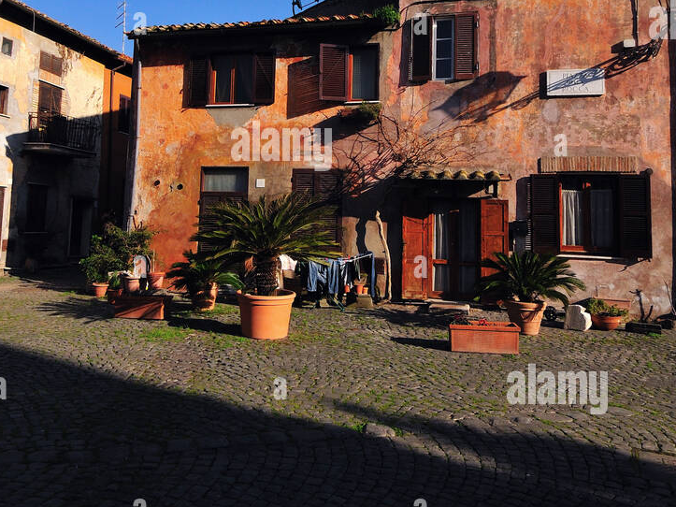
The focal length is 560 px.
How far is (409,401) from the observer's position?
250 inches

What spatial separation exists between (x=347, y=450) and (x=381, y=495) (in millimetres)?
794

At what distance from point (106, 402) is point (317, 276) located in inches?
262

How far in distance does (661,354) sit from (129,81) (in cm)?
2041

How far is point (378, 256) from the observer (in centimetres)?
1270

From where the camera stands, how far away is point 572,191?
1231 cm

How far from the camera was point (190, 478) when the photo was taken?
14.0 ft

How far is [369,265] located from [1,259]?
1149 centimetres

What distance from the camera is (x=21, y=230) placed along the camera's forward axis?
17.0 meters

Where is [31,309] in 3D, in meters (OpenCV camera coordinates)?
(-6.16, 1.11, 10.78)

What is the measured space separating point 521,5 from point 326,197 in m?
5.98

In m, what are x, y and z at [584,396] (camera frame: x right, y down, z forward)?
(2.79, 1.59, 6.98)

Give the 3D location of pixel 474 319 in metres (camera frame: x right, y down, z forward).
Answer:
(2.57, 1.22, 11.32)

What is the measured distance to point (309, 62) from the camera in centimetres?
1291

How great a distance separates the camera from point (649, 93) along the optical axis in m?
11.8

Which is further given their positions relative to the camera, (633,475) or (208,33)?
(208,33)

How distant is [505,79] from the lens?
40.1ft

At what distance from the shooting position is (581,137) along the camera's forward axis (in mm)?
12058

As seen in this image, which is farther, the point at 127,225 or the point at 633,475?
the point at 127,225

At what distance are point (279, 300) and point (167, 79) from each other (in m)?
7.69

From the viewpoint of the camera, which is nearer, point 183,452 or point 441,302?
point 183,452
